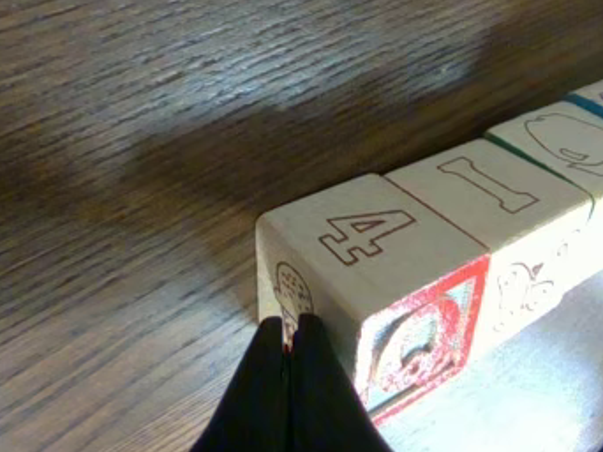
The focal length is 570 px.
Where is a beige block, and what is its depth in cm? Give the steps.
Pixel: (508, 202)
Edge pixels: (467, 143), (546, 311)
Size in pixels = sqrt((546 - 467)^2 + (311 - 143)^2) = 186 px
Actual size: about 3.7 cm
Depth = focal length * actual size / size in pixels = 570 * 3.7 / 186 = 11.3 cm
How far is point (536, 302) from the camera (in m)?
0.113
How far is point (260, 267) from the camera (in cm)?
11.1
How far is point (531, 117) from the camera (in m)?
0.135
